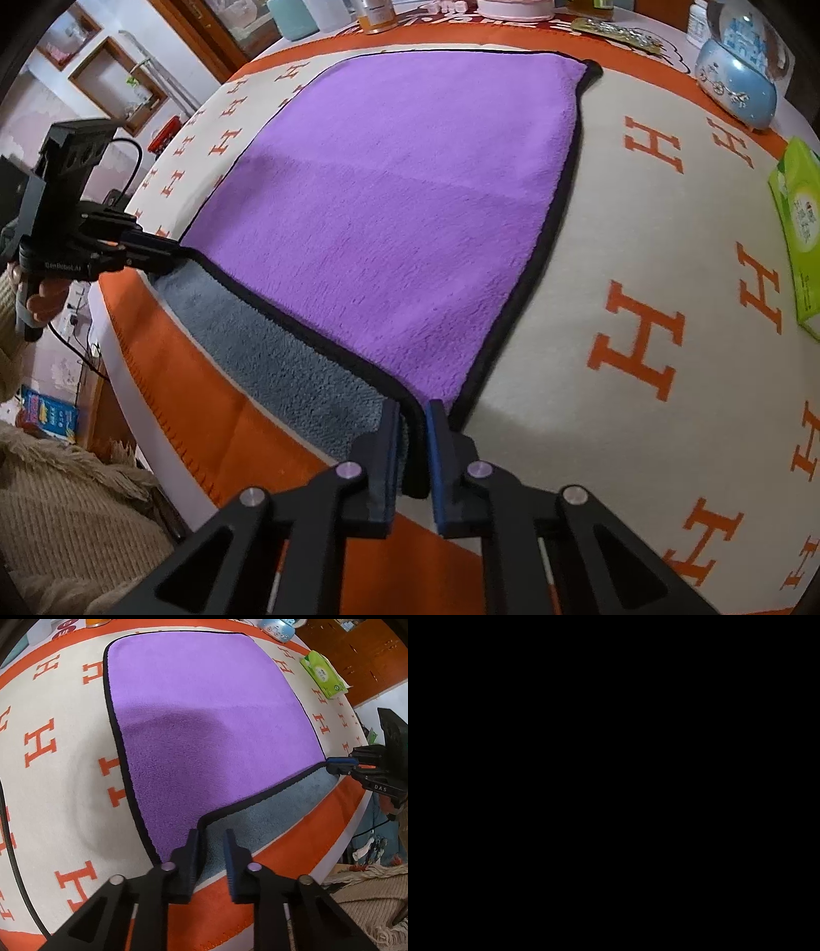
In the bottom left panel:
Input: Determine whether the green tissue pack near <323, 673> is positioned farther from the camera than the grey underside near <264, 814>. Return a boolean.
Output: True
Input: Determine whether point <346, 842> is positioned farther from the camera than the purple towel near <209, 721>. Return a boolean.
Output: True
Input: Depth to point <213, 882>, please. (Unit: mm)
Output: It's 138 millimeters away.
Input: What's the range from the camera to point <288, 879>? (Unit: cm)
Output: The depth is 6.5 centimeters.
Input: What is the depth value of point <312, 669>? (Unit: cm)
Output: Around 30.4 centimeters.
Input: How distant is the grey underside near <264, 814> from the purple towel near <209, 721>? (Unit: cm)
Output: It comes to 11.3 centimeters.
